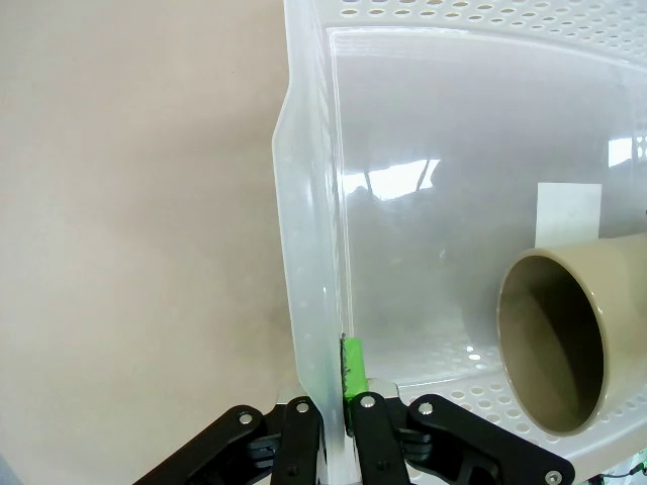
In this picture, how far from the camera is the surface at (232, 182)? Measure in cm.
17.1 centimeters.

How far off is the surface at (433, 34) from whoever took this picture? Measure in cm.
Its depth is about 14.8 centimeters.

How far do you reckon the surface at (551, 123) is from the surface at (433, 34)? Measure in cm.
~7.8 centimeters

